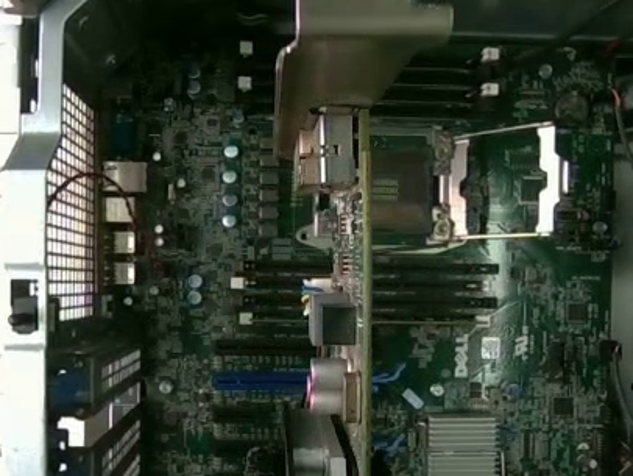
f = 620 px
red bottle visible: false
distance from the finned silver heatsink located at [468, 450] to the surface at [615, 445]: 9.4 centimeters
